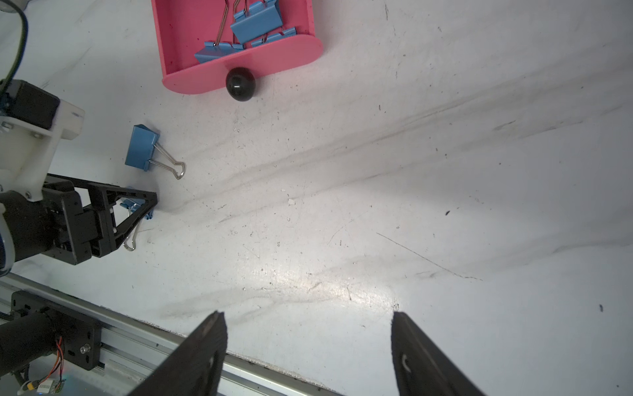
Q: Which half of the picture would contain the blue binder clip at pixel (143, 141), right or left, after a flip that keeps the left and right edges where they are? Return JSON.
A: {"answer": "left"}
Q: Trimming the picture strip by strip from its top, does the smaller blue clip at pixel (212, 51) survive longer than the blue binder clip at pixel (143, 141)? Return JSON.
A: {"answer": "no"}
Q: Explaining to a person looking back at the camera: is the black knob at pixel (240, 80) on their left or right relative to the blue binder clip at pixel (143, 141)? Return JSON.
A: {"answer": "left"}
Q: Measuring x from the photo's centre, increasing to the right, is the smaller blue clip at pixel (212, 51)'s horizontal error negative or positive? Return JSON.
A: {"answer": "negative"}
